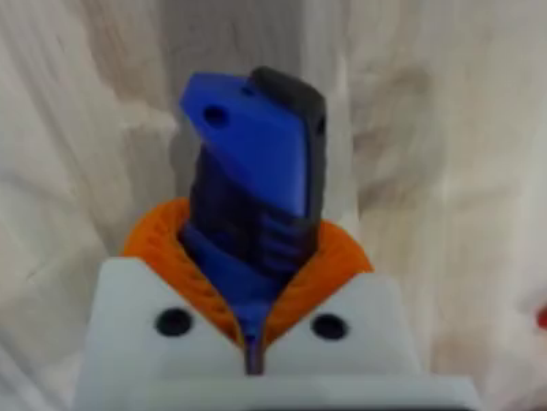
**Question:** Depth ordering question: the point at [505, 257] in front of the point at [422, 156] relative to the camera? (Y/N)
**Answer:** N.

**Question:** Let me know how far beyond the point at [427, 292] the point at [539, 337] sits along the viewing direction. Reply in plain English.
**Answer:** From the viewpoint, the point at [539, 337] is farther than the point at [427, 292] by approximately 58 millimeters.

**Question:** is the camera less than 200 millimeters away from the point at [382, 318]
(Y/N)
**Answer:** Y.

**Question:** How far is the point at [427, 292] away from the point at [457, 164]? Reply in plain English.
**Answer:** Between the point at [427, 292] and the point at [457, 164], the distance is 100 millimeters.

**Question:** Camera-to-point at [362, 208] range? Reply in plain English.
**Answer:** The estimated depth of the point at [362, 208] from the camera is 280 millimeters.

